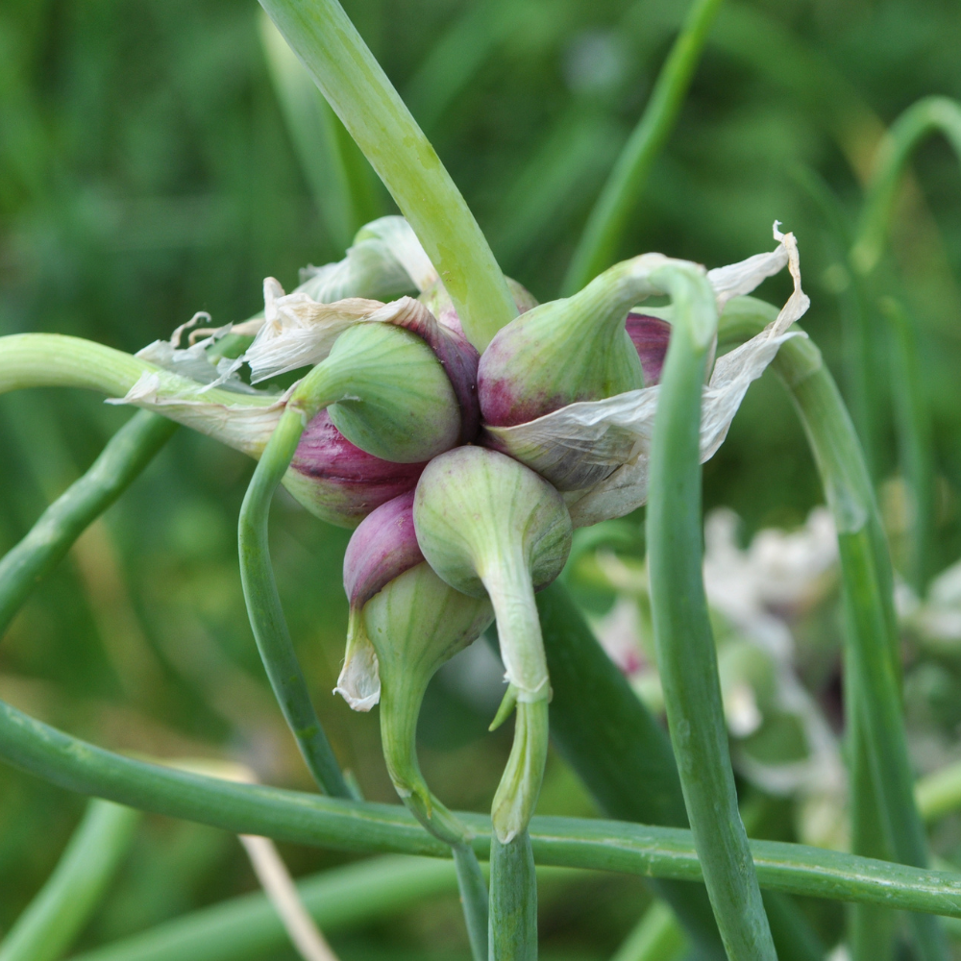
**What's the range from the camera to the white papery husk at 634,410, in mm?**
About 184 millimeters.

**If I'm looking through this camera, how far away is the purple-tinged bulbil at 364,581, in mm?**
About 188 millimeters.

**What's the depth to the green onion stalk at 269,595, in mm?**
About 176 millimeters.

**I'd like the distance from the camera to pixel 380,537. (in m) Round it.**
About 0.19 meters.

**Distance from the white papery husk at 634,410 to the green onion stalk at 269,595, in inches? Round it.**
About 2 inches.

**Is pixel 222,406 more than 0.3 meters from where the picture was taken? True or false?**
False.

